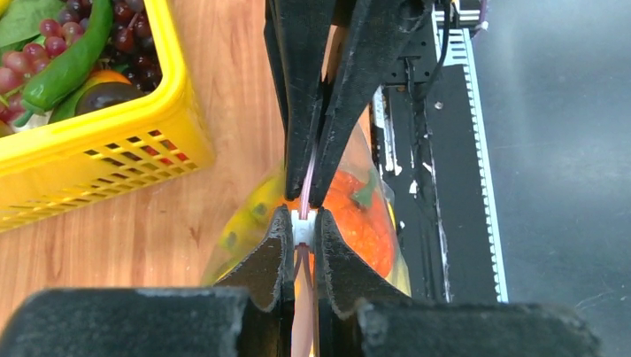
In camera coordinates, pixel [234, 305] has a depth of 1.3 in.
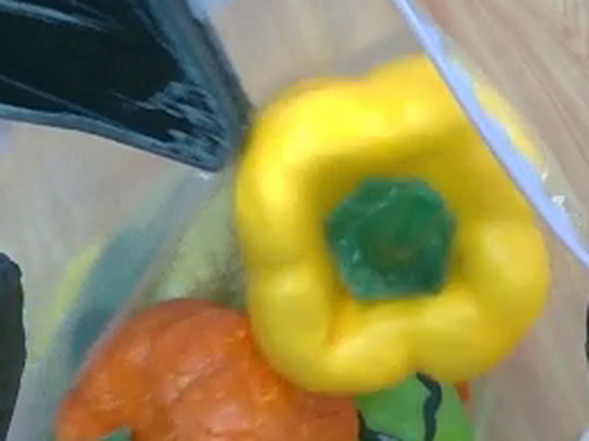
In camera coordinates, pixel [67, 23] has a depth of 6.9 in.
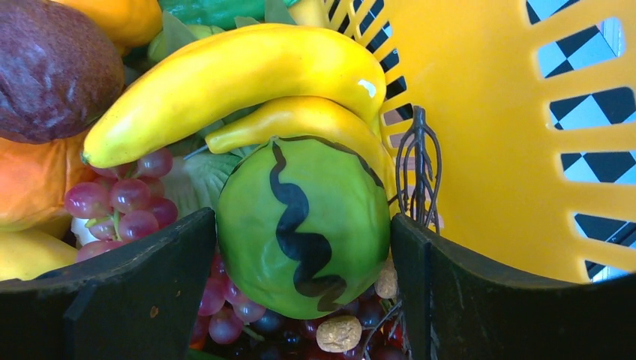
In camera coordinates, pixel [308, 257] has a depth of 4.5 in.
